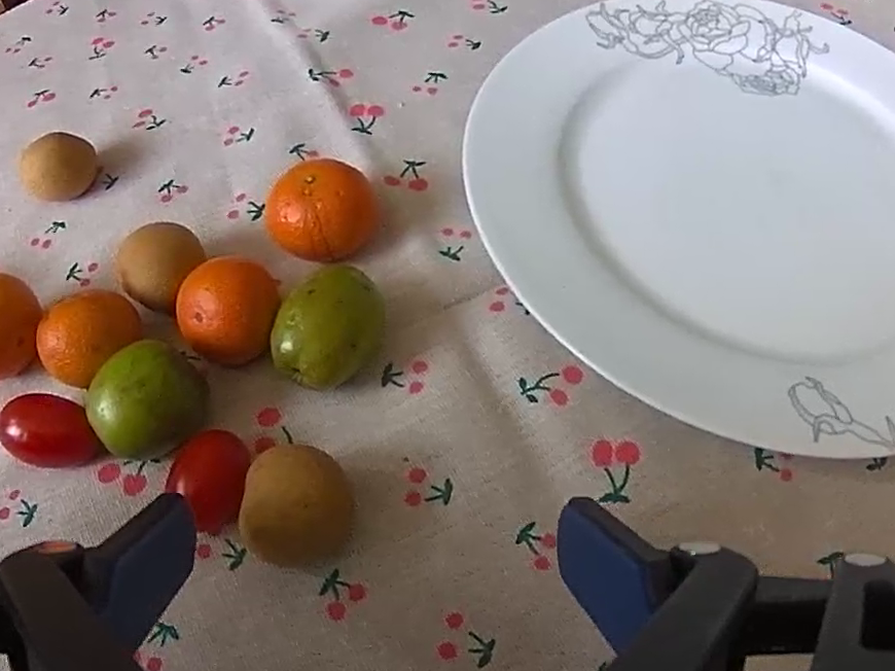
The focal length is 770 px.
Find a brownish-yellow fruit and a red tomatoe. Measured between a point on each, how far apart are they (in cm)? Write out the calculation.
Brownish-yellow fruit: at (299, 498), depth ≈ 16.6 cm
Red tomatoe: at (208, 470), depth ≈ 18.0 cm
Offset in the image plane ≈ 2.4 cm
Depth offset = 18.0 − 16.6 = 1.4 cm
Total distance = √(offset in the image plane² + depth offset²) = √(2.4² + 1.4²) = 2.8 cm
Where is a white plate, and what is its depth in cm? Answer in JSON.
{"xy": [740, 205], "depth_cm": 22.1}
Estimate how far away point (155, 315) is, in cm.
22.5
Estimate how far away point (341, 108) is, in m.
0.27
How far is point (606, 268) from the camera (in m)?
0.21
